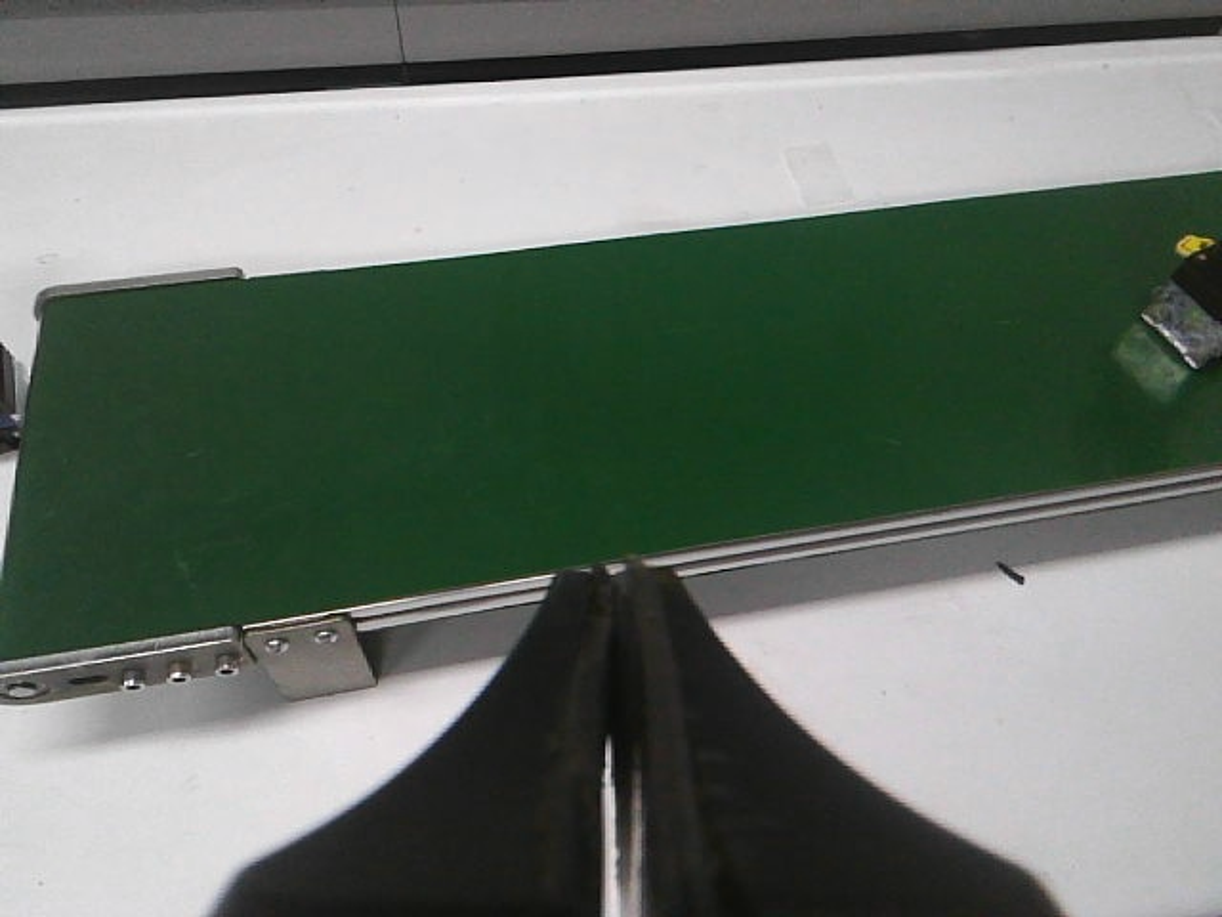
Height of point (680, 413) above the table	0.07m.
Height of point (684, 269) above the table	0.07m.
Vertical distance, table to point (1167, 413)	0.07m.
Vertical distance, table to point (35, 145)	0.00m.
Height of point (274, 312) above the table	0.07m.
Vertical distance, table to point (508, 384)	0.07m.
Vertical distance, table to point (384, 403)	0.07m.
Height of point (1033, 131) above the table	0.00m.
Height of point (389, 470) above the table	0.07m.
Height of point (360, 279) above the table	0.07m.
